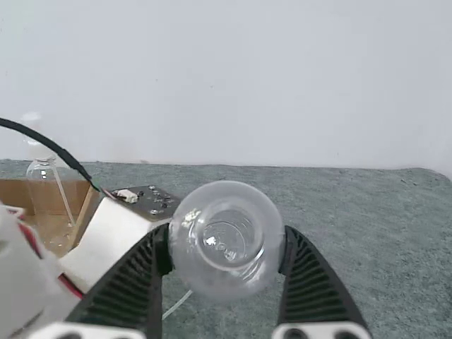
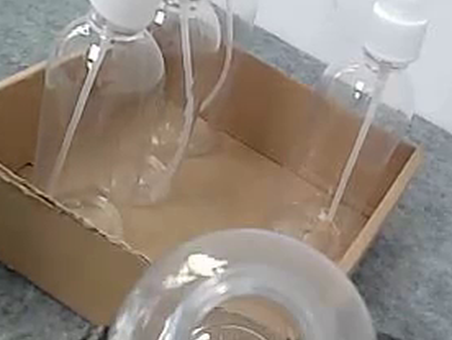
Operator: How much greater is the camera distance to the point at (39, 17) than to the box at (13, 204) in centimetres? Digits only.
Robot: 18.6
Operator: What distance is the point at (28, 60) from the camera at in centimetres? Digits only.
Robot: 43.8
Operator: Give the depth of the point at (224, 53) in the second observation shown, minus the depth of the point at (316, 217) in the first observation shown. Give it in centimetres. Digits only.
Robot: -6.7
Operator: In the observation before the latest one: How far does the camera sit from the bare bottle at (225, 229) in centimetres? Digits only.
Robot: 11.7
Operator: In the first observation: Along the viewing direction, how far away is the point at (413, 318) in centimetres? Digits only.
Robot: 31.1
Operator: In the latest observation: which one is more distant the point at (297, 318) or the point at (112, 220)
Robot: point at (112, 220)
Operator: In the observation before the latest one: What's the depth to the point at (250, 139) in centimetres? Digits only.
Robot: 53.4
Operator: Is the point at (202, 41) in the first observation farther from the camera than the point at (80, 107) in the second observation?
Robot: yes
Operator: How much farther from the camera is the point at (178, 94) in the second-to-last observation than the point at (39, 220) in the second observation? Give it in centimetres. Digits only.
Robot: 19.5
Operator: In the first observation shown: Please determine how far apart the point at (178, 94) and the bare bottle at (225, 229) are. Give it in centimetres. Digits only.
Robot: 39.5
